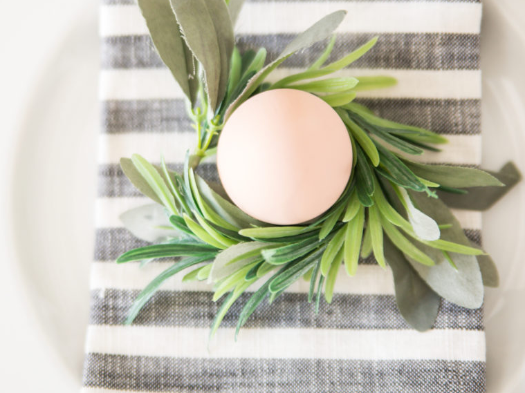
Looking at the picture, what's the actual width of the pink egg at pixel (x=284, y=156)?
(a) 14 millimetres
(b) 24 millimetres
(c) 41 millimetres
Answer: c
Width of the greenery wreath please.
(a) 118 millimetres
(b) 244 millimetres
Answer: a
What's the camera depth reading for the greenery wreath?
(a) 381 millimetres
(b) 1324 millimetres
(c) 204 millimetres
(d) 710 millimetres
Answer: c
